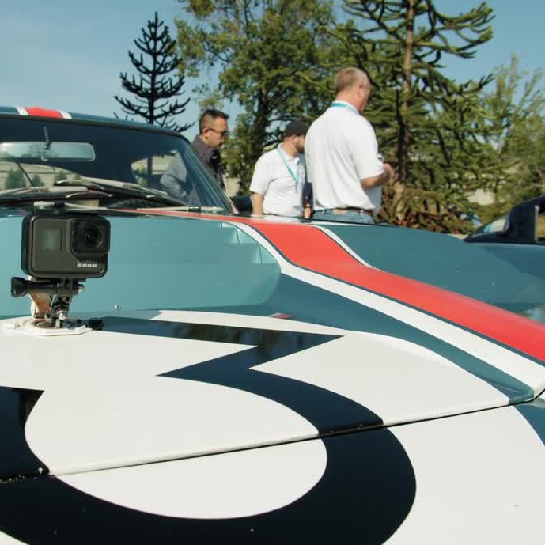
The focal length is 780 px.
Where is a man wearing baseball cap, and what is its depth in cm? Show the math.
Position in the image: (281, 176)
Opposite edges: (272, 213), (296, 120)
Apparent span = sqrt((296 - 272)**2 + (213 - 120)**2) = 96 px
Actual span ~ 61.3 cm
Distance = focal length * actual span / apparent span = 780 * 61.3 / 96 = 498.1 cm
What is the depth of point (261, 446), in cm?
108.1
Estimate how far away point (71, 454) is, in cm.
102.8
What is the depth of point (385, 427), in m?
1.139
